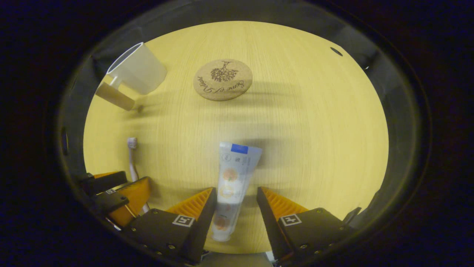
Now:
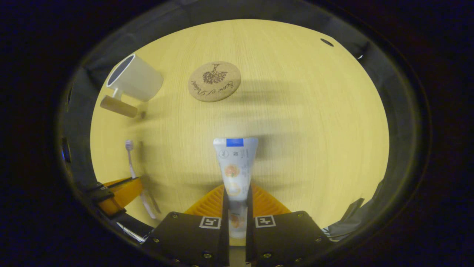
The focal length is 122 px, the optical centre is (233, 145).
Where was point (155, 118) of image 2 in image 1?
[153, 114]
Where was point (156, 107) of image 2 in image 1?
[155, 101]
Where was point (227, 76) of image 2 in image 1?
[238, 75]
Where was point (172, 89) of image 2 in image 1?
[175, 84]
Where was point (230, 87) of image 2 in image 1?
[240, 87]
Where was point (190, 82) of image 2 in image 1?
[197, 77]
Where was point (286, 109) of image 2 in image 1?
[297, 116]
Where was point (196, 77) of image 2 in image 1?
[204, 73]
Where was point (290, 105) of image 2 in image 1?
[301, 111]
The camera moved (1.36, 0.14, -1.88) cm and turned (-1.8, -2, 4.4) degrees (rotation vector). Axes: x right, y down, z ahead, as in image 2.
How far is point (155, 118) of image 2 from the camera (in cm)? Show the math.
Match in image 1: (153, 114)
Lens distortion: too large to triangulate
Depth ~ 20.0 cm
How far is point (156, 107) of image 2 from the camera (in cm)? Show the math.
Match in image 1: (155, 101)
Lens distortion: too large to triangulate
Depth ~ 20.1 cm
